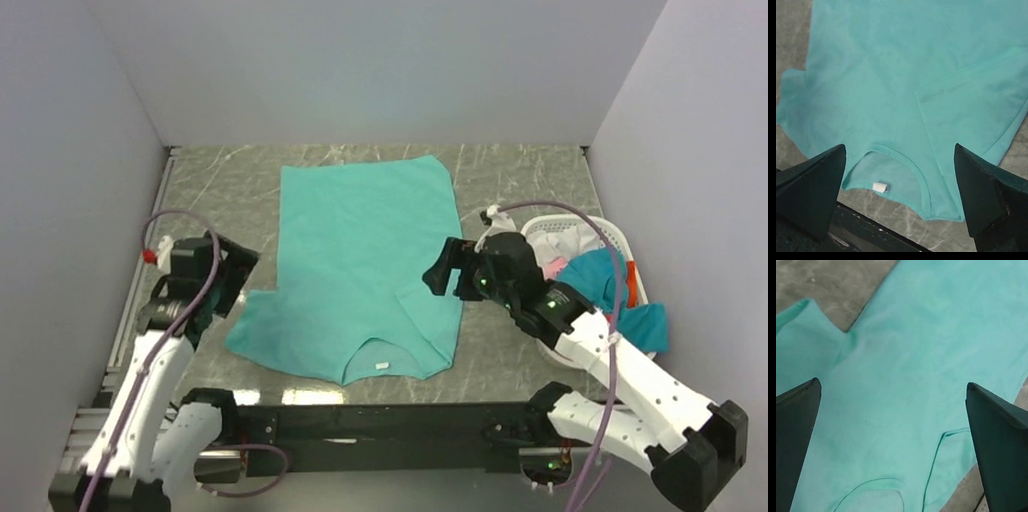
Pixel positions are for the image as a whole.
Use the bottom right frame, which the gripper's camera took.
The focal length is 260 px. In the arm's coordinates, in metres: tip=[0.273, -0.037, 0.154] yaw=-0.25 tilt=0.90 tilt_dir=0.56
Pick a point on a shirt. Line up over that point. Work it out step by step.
Shirt: pixel (942, 330)
Where the gripper would land: (804, 345)
Error right in the image: about 0.202 m
Error up in the image: about -0.005 m, ignoring height (the point only appears above the landing spot because of the viewpoint)
Image right, in the arm's axes = (cos(yaw), sin(yaw)) = (cos(-0.25), sin(-0.25)) = (0.969, -0.247)
Image up, in the arm's axes = (-sin(yaw), cos(yaw)) = (0.247, 0.969)
Move = error right * image right + error up * image up = 0.202 * (0.969, -0.247) + (-0.005) * (0.247, 0.969) = (0.195, -0.055) m
Goal = tip + move = (0.273, -0.037) + (0.195, -0.055) = (0.468, -0.092) m
Length of the move = sqrt(0.195^2 + (-0.055)^2) = 0.203 m
Lined up to begin with (within 0.02 m)? 0.203 >= 0.02, so no
